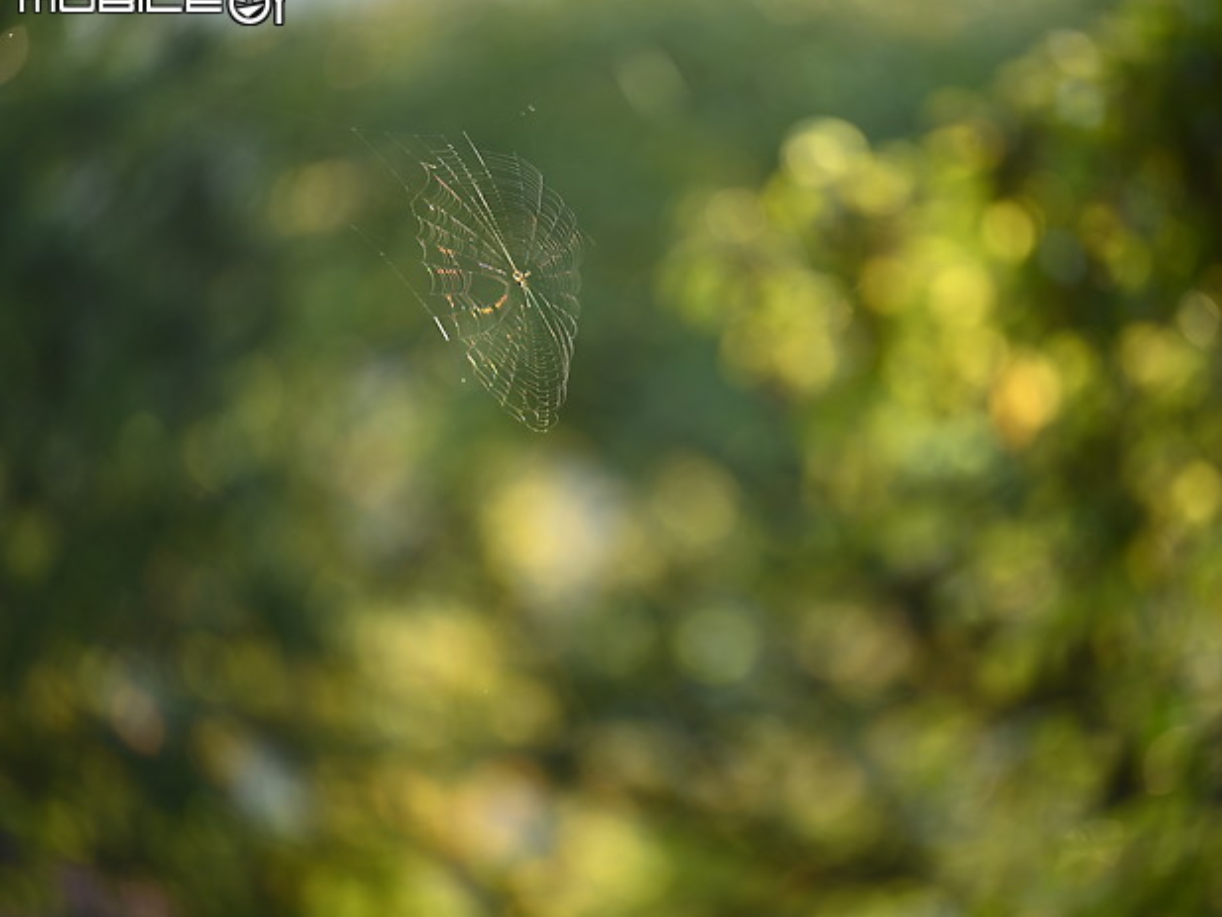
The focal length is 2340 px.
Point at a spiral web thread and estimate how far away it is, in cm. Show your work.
Pixel: (502, 270)
Opposite edges: (462, 135), (545, 428)
Apparent size = sqrt((545 - 462)^2 + (428 - 135)^2) = 305 px
True size: about 19.0 cm
Distance from the camera = focal length * true size / apparent size = 2340 * 19.0 / 305 = 145.8 cm
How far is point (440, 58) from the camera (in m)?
1.51
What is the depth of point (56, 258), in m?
1.55
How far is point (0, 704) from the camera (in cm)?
156.4
